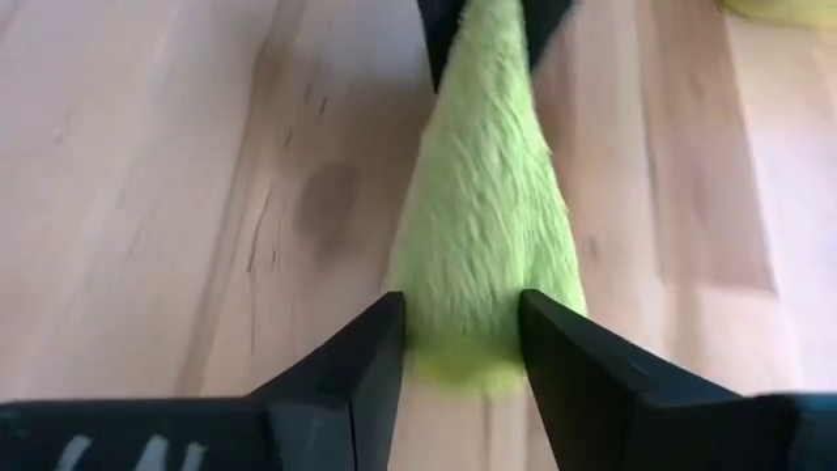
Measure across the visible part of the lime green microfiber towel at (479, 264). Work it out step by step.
Physical size ≈ 8.2 cm
Edges: (440, 84), (507, 387)
Size in the image = √((507 - 440)² + (387 - 84)²) = 310 px
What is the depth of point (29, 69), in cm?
12.6
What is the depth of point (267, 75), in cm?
13.7
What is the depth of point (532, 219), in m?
0.108
